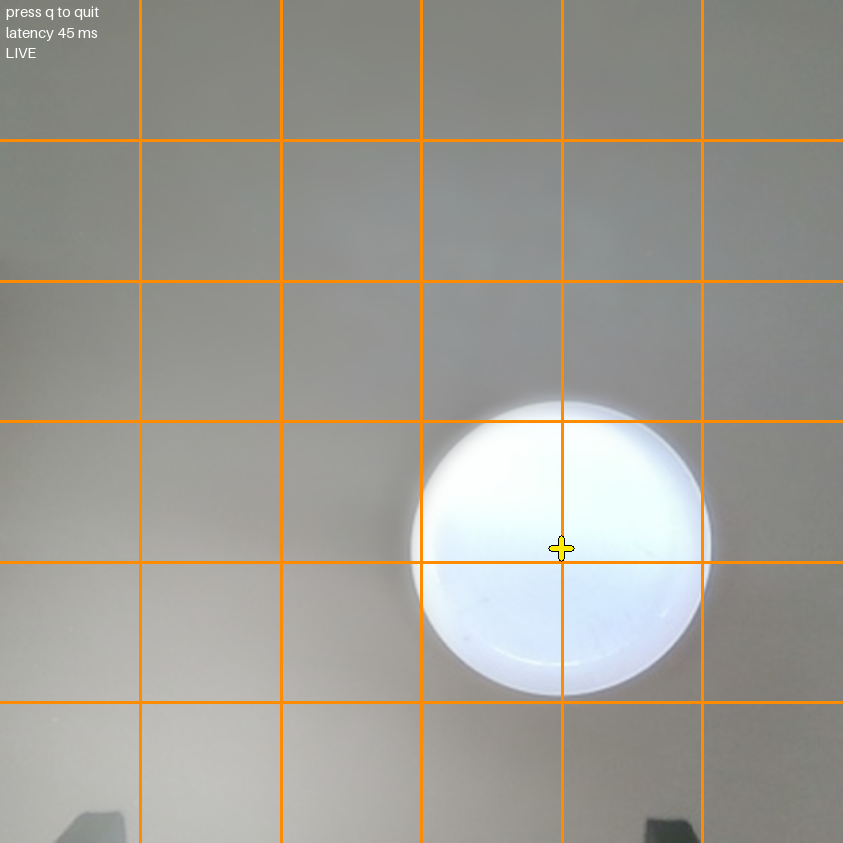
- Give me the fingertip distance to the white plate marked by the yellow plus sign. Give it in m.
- 0.405 metres.
